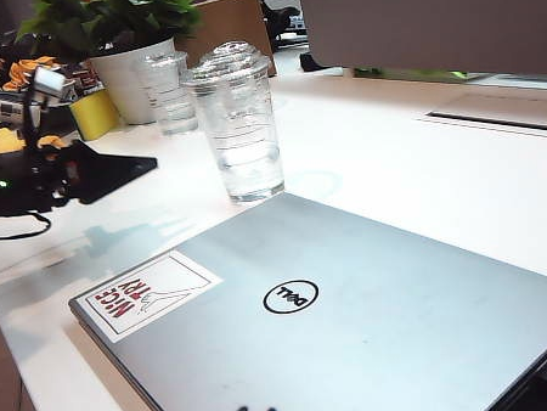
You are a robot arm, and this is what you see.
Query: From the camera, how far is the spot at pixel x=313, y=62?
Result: 1169 mm
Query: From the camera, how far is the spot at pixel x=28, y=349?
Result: 452 mm
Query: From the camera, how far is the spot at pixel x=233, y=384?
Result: 322 mm
